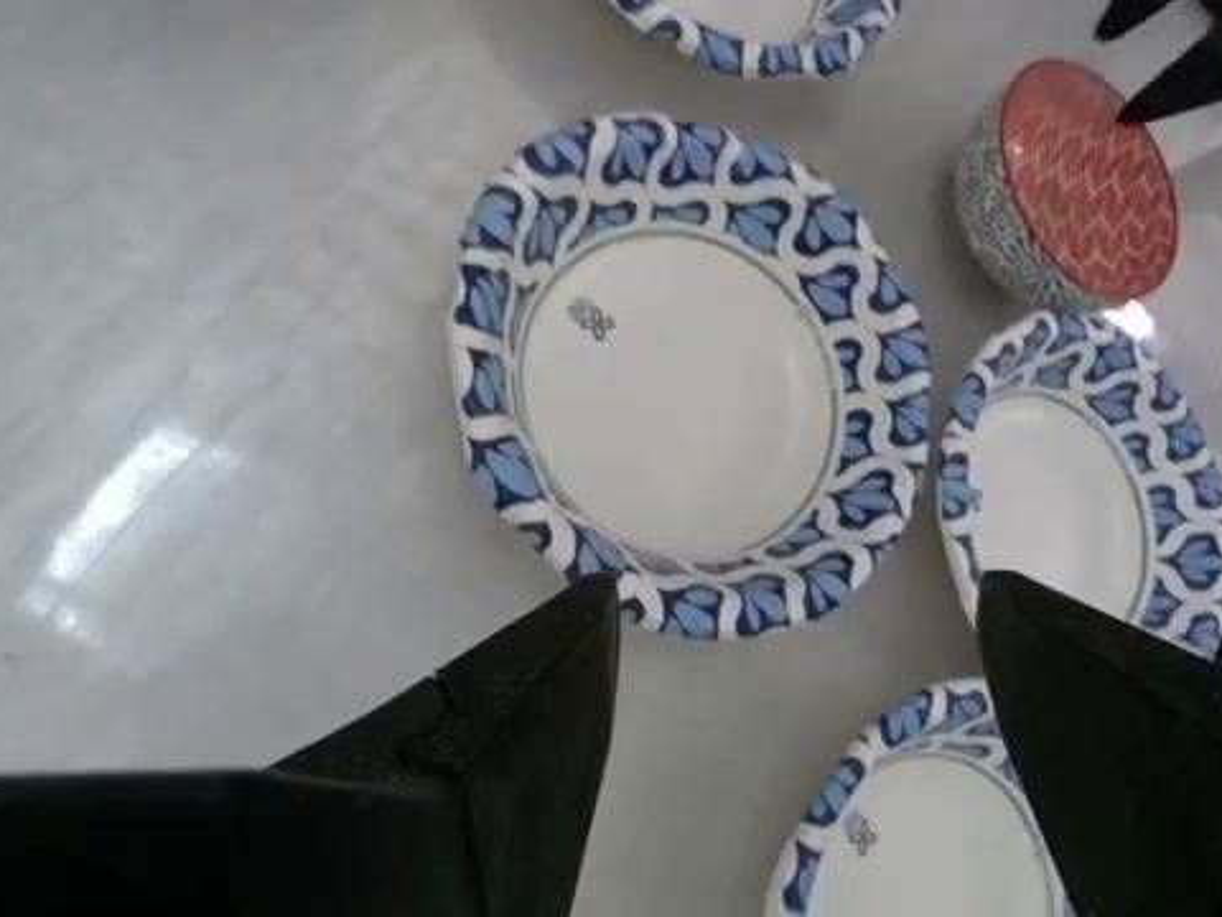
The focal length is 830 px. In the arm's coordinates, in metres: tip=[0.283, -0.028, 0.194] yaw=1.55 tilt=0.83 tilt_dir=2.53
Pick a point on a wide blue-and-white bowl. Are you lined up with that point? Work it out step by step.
Wide blue-and-white bowl: at (823, 49)
Going straight down, the gripper lands at: (456, 682)
Error right in the image ≈ 0.109 m
Error up in the image ≈ 0.251 m
Image right, in the arm's axes = (cos(yaw), sin(yaw)) = (cos(1.55), sin(1.55)) = (0.021, 1.000)
Image up, in the arm's axes = (-sin(yaw), cos(yaw)) = (-1.000, 0.021)
Move = error right × image right + error up × image up = 0.109 × (0.021, 1.000) + 0.251 × (-1.000, 0.021) = (-0.249, 0.114) m
Goal = tip + move = (0.283, -0.028) + (-0.249, 0.114) = (0.034, 0.086) m
Length of the move = √((-0.249)² + 0.114²) = 0.274 m
Lined up (within 0.02 m)? 0.274 ≥ 0.02, so no
